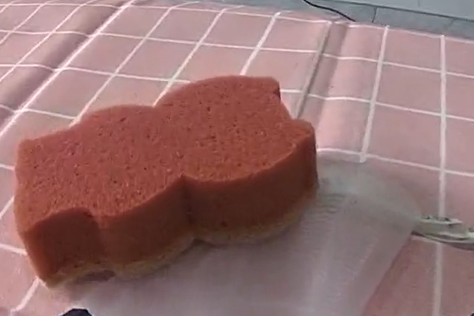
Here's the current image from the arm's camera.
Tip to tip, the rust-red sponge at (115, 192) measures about 11.3 cm.
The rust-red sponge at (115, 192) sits 19.2 cm from the camera.
